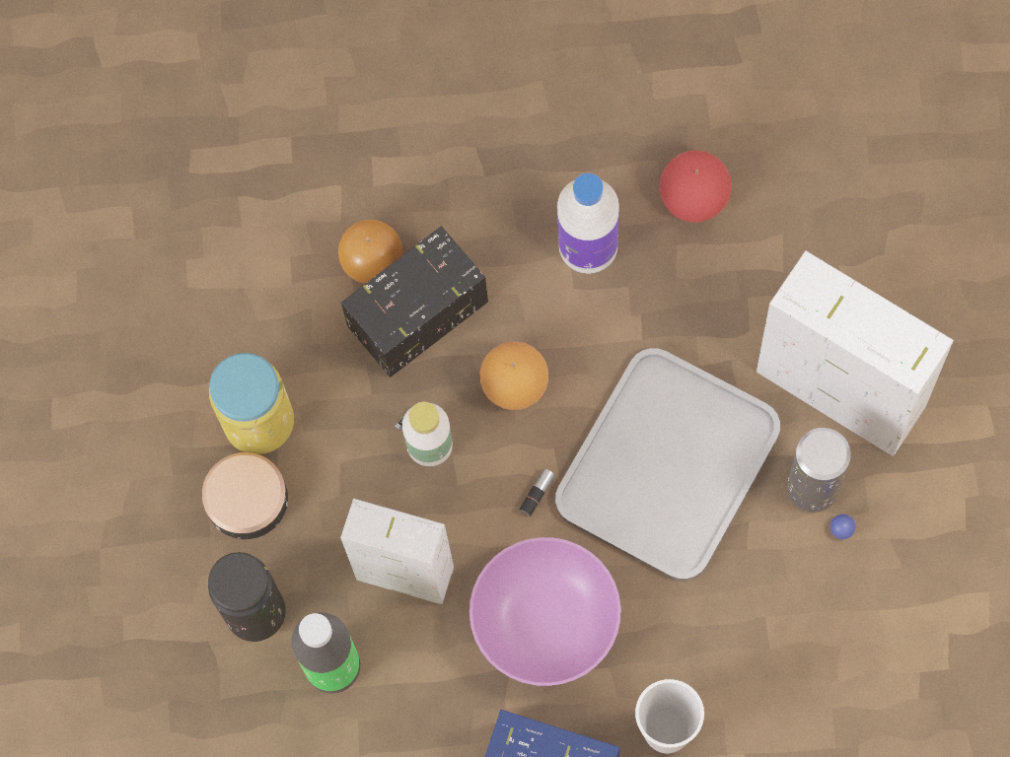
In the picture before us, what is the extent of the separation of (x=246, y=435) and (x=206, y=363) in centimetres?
13.8

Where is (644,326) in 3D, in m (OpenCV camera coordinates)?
(0.145, -0.054, 2.752)

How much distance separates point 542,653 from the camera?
104.24 inches

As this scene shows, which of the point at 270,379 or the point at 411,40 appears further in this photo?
the point at 411,40

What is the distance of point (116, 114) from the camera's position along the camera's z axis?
2843 mm

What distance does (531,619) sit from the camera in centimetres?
265.8

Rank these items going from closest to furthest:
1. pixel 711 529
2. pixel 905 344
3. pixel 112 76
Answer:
pixel 905 344
pixel 711 529
pixel 112 76

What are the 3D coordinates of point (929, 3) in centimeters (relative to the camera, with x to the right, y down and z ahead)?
(45.9, -40.5, 285.1)

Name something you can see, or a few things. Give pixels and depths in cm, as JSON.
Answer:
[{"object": "bottle", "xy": [325, 653], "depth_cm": 250.9}]

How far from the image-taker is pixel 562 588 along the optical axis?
2.667 meters

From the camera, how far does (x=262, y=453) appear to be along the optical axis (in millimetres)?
2717

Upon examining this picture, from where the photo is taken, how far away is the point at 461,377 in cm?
274.2

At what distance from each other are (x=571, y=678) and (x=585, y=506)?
0.190 meters

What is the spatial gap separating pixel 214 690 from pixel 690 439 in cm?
54.7

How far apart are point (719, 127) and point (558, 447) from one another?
1.293 feet

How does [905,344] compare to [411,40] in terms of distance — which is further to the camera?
[411,40]

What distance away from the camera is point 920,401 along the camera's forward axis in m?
2.592

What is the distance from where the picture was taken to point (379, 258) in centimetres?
272.3
